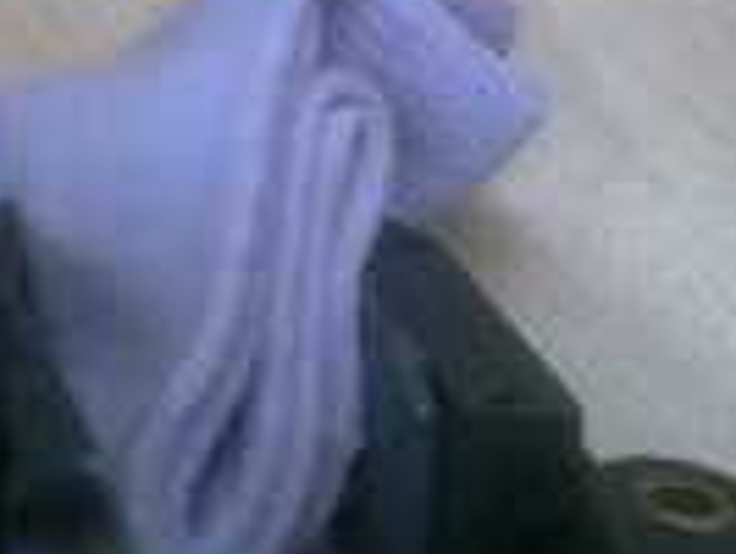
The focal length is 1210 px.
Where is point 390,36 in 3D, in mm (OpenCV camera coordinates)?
(1, -18, 93)

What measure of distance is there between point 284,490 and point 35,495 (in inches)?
0.64

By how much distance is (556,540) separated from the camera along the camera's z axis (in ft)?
0.233

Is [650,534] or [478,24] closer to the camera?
[650,534]

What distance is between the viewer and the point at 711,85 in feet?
0.398

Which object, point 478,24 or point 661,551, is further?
point 478,24

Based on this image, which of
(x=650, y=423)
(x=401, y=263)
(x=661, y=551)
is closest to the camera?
(x=661, y=551)

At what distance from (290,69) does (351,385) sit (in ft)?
0.070

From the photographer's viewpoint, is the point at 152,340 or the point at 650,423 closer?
the point at 152,340

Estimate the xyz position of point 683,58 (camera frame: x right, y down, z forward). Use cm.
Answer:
(2.8, -2.1, 12.2)

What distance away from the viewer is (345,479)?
0.081m

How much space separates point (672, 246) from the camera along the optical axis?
11.8 cm

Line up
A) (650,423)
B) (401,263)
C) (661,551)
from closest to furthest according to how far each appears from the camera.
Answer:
(661,551), (401,263), (650,423)

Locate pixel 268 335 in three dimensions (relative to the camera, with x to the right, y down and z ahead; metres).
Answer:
(-0.007, 0.004, 0.080)

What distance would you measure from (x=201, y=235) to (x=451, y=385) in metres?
0.019

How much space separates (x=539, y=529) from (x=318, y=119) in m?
0.031

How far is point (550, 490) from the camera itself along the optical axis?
0.071 meters

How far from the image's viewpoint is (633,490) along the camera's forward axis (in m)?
0.070

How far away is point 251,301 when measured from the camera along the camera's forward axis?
7.9 cm

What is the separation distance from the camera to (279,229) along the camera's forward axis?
0.081 meters

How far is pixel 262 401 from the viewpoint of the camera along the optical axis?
79 mm
